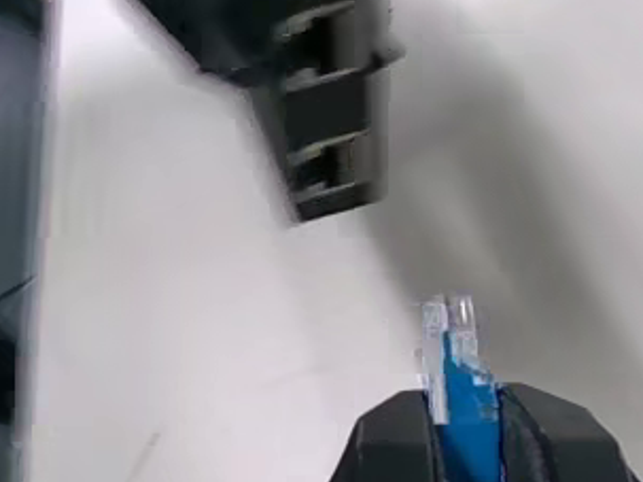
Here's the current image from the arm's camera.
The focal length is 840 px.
Can you tell me which is farther away, pixel [440, 432] or pixel [68, 300]? pixel [68, 300]
Can you tell me which is farther away, pixel [421, 398] or pixel [633, 162]? pixel [633, 162]
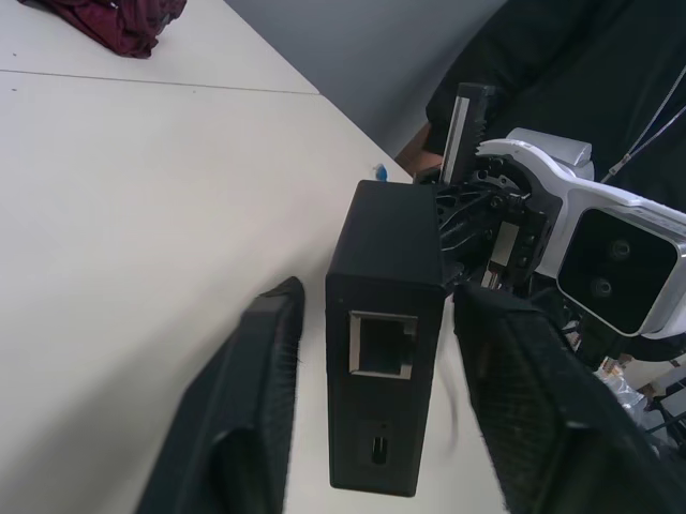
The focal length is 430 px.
Can you tell me which is farther away, pixel [129, 328] or pixel [340, 469]? pixel [129, 328]
Can you tell me which is farther away, pixel [643, 141] or pixel [538, 263]? pixel [643, 141]
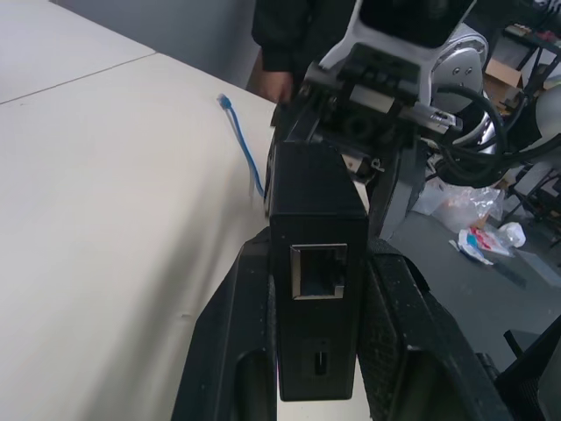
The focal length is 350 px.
Can you tell me which is farther away, pixel [212, 230] or pixel [278, 131]? pixel [212, 230]
Can you tell me which is farther away, pixel [316, 383] or pixel [117, 360]? pixel [117, 360]
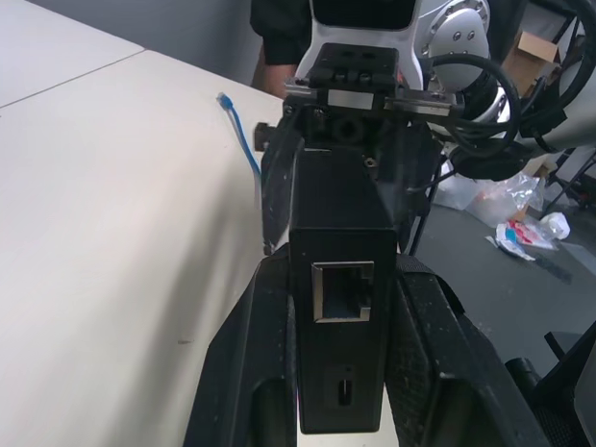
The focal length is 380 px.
Can you tell me which is farther away, pixel [366, 127] or pixel [407, 415]? pixel [366, 127]
Can you tell me which is farther away, pixel [170, 335] or pixel [315, 257]? pixel [170, 335]
